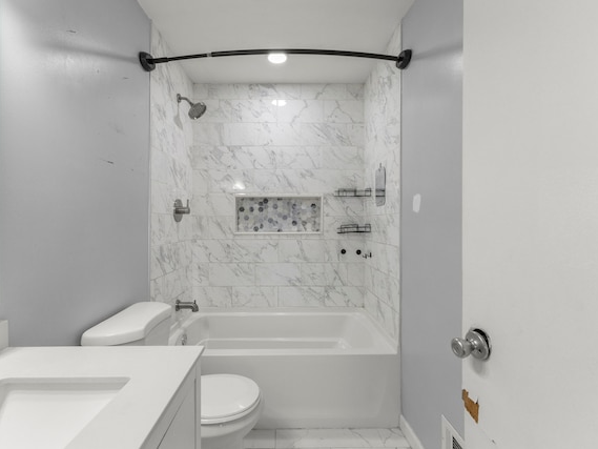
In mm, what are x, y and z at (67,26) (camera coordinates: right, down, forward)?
(-910, -776, 1235)

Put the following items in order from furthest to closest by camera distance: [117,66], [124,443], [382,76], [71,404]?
[382,76], [117,66], [71,404], [124,443]

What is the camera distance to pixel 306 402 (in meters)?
2.04

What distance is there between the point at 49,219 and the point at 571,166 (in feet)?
4.78

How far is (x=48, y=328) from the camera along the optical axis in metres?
1.13

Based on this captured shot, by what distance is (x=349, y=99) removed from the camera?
9.99 ft

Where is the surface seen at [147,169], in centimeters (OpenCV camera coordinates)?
(-94, -34, 197)

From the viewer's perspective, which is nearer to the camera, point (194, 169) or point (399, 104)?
point (399, 104)

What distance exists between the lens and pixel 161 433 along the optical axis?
656 millimetres

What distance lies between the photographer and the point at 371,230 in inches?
110

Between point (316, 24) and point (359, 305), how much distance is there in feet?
7.51

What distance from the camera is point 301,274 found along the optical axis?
3.02 metres

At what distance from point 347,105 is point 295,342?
87.0 inches

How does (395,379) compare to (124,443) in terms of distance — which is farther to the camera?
(395,379)

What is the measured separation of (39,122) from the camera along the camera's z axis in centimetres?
109

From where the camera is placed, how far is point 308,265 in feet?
9.94

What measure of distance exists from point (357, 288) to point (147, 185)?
2.00 m

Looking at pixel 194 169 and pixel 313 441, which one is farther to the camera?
pixel 194 169

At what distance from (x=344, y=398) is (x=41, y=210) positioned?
1908 millimetres

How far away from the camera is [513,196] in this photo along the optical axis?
629 millimetres

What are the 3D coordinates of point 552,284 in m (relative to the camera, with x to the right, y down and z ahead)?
(0.41, 0.10, 0.55)

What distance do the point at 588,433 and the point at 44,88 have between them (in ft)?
5.45

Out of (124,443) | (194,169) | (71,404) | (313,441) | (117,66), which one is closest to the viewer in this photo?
(124,443)
